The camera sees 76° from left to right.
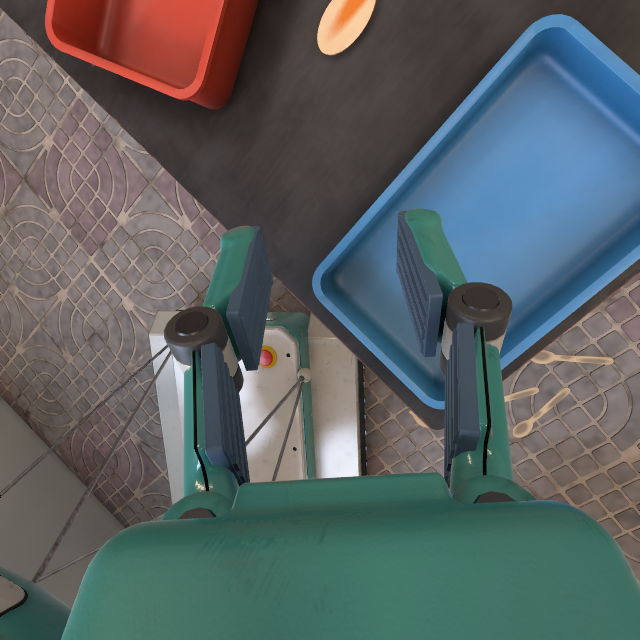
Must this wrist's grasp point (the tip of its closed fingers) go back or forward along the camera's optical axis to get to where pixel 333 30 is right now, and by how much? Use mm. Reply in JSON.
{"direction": "forward", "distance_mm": 158}

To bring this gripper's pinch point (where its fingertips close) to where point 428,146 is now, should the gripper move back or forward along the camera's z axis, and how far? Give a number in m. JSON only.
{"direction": "forward", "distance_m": 0.122}

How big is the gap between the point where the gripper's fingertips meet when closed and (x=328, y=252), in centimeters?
19.9

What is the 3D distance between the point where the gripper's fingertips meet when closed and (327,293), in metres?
0.168

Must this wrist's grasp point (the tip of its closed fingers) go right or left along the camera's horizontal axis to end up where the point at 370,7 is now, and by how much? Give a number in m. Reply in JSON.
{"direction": "right", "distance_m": 0.031}

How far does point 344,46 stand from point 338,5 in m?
0.027

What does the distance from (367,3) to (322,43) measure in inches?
1.51

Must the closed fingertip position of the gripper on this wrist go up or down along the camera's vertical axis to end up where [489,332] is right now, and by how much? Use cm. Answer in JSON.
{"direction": "down", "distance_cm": 1.9}

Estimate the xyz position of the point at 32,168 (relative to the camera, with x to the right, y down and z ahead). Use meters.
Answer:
(-0.815, -0.430, 1.167)

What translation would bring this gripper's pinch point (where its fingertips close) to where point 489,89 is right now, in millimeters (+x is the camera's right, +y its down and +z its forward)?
(98, -122, 112)

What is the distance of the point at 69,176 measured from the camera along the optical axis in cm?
113.6

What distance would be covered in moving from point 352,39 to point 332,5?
0.027 meters

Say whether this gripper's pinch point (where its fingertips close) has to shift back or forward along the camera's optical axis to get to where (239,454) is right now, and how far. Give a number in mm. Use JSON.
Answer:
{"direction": "back", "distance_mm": 43}

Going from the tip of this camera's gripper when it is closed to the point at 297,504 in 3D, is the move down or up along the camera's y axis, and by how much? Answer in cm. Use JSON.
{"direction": "down", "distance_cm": 4.3}

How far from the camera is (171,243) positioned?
3.574 feet

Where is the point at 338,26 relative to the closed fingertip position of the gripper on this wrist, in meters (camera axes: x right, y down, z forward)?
(0.009, -0.192, 0.157)

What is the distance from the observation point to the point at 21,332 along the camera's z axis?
1.313 m

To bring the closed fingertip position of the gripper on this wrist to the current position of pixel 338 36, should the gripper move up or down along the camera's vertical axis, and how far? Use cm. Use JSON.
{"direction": "up", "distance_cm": 18.6}

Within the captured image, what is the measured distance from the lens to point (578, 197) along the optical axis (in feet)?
0.890

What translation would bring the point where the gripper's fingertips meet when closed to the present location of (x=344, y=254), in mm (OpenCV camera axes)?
(14, -32, 168)
